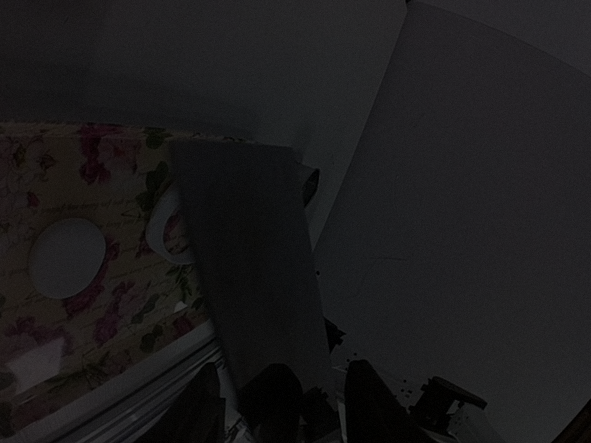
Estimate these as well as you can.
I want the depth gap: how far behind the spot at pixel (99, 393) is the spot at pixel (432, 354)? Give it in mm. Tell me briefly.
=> Estimated 466 millimeters.
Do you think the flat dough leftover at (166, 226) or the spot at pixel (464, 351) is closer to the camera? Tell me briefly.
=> the flat dough leftover at (166, 226)
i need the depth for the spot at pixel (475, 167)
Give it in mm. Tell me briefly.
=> I'd say 625 millimeters.
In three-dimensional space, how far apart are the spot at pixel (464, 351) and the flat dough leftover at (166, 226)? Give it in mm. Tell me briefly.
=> About 769 millimeters, straight-line.
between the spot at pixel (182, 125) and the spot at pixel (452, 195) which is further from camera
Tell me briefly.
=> the spot at pixel (452, 195)
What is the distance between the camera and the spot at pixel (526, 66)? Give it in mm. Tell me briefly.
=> Looks like 540 millimeters.
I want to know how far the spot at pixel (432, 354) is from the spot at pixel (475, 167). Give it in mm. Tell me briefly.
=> It comes to 476 millimeters.
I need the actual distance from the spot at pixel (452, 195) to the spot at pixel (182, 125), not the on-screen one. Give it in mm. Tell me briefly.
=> It comes to 634 millimeters.
